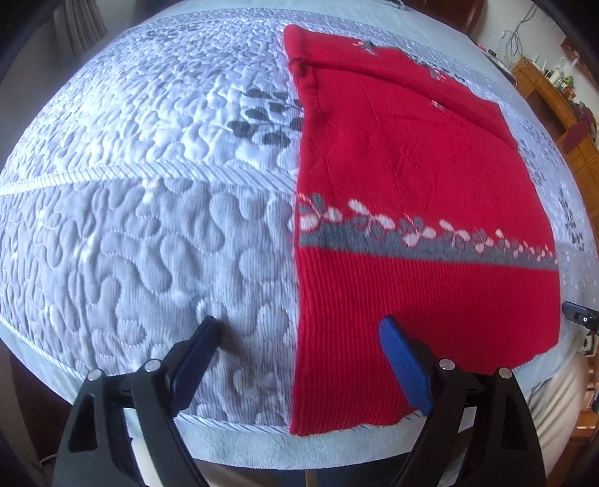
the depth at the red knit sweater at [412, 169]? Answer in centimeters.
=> The depth is 16.8 centimeters.
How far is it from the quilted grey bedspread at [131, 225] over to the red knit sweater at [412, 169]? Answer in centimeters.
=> I'd say 21.7 centimeters.
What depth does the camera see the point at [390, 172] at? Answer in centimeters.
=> Roughly 16.1 centimeters from the viewpoint.
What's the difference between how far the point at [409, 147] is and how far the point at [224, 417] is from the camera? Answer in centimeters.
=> About 7.4 centimeters further away.
